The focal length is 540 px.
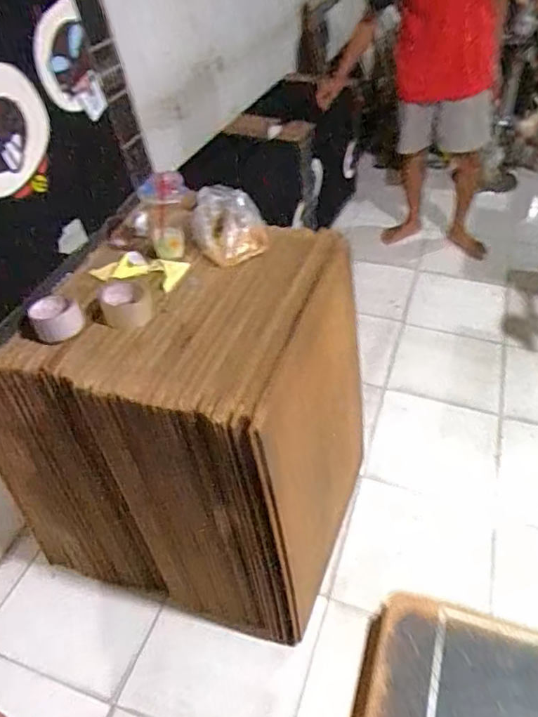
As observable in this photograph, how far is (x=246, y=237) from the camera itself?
3.838 feet

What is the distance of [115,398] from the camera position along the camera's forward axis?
0.906 metres

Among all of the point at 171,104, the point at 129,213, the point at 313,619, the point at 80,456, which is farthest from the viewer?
the point at 171,104

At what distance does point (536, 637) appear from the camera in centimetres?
46.8

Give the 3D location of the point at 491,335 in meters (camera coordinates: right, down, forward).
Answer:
(0.909, -0.095, 2.221)

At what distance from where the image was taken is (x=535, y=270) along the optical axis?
2633 millimetres

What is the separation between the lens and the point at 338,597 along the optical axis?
1.431 m

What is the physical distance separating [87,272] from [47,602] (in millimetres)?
908

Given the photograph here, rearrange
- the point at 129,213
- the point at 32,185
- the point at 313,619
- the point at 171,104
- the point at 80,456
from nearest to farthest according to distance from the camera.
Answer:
the point at 32,185, the point at 80,456, the point at 129,213, the point at 313,619, the point at 171,104

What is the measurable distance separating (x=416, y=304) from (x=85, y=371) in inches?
69.74

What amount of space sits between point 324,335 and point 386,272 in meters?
1.584

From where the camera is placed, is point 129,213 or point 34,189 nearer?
point 34,189

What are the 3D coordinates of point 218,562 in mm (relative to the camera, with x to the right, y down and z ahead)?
(-121, 492, 1316)

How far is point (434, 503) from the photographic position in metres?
1.631

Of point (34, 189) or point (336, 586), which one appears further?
point (336, 586)

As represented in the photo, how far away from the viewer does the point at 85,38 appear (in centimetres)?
112.4

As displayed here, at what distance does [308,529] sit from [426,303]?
1426 mm

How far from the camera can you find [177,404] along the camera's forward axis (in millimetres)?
869

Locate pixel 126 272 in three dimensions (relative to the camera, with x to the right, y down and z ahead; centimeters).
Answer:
(-29.8, -18.1, 114.0)

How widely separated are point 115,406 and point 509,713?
69.4 centimetres

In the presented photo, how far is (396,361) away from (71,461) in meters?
1.353

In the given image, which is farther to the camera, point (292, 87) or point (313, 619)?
point (292, 87)

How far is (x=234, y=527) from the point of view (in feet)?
3.703
